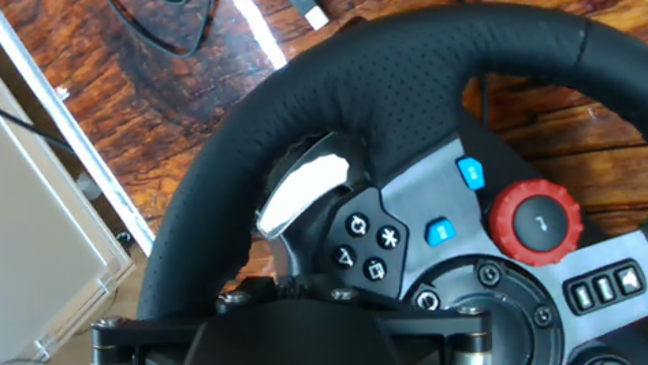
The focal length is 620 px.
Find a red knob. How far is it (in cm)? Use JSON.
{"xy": [537, 227], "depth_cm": 24.3}
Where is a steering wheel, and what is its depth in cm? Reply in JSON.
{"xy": [373, 86], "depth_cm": 24.7}
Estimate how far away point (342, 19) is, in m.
0.401
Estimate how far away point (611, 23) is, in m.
0.328
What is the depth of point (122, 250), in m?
2.255
